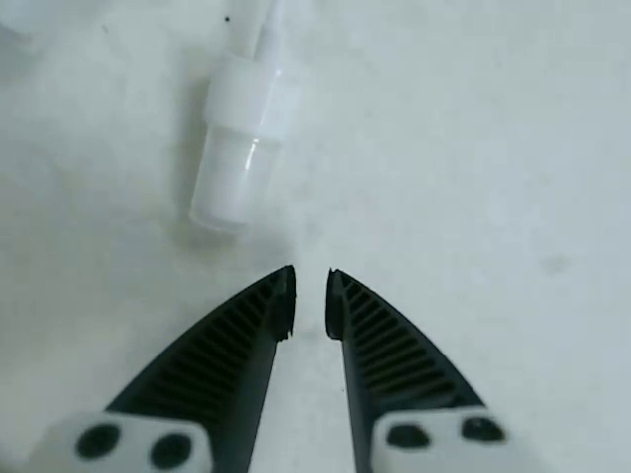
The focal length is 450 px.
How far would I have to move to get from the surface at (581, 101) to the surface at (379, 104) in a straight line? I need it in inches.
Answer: 3.1
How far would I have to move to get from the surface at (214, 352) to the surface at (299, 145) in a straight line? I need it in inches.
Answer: 2.7
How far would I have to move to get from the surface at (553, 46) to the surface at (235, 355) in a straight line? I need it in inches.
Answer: 5.8
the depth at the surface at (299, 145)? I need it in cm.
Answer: 14.0
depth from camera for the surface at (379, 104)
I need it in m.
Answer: 0.143
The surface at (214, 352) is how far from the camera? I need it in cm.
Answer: 9.9
